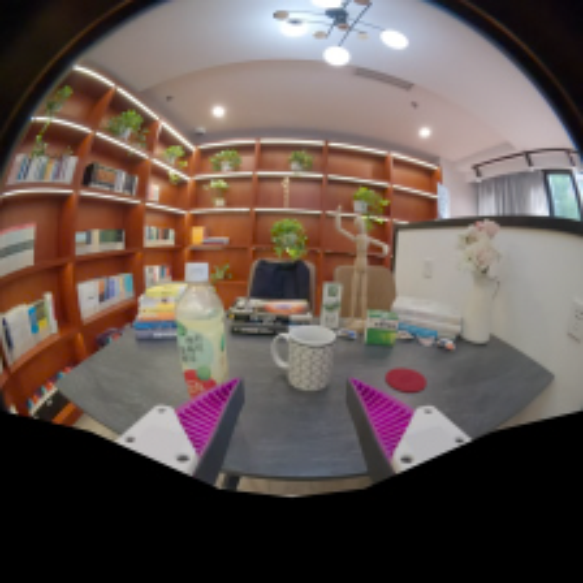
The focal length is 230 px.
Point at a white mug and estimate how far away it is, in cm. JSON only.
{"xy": [308, 357], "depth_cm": 35.2}
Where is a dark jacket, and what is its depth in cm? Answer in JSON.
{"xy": [282, 274], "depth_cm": 127.2}
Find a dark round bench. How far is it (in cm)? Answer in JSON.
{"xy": [404, 381], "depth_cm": 38.0}
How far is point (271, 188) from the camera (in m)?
2.534
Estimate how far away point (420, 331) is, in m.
0.586
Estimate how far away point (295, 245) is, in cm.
244.9
